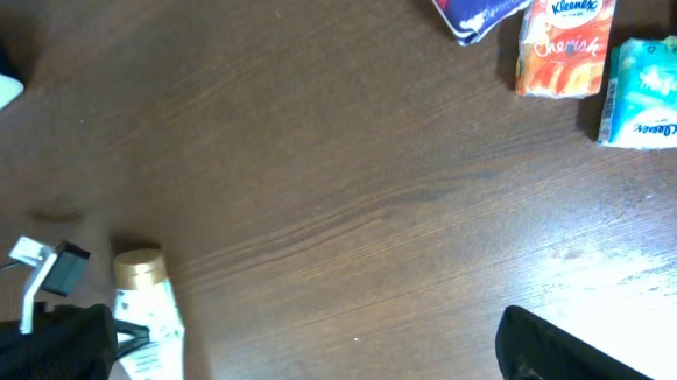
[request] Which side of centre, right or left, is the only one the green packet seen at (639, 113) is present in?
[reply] right
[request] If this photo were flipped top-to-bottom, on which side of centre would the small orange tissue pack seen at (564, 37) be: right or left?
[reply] right
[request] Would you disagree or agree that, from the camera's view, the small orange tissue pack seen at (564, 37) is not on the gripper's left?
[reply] agree
